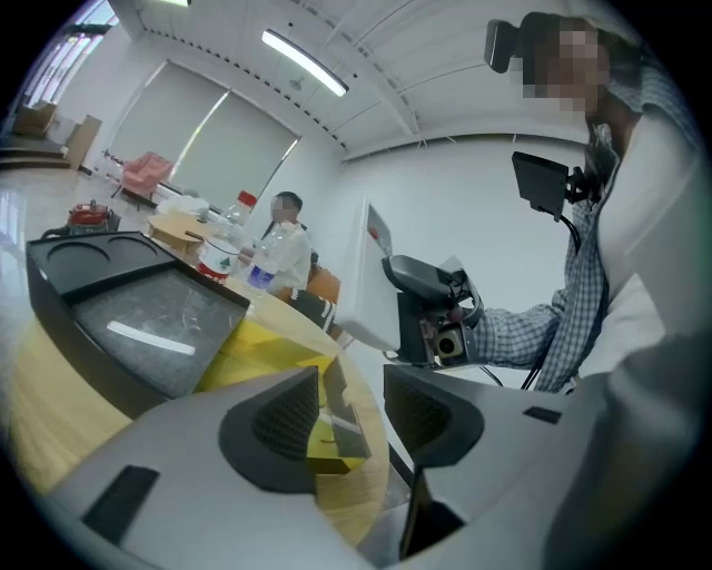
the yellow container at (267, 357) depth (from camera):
27.2 centimetres
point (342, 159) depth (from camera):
321.2 centimetres
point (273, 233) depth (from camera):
33.9 centimetres
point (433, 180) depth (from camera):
148.1 centimetres
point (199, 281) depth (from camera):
21.6 centimetres
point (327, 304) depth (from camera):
135.2 centimetres
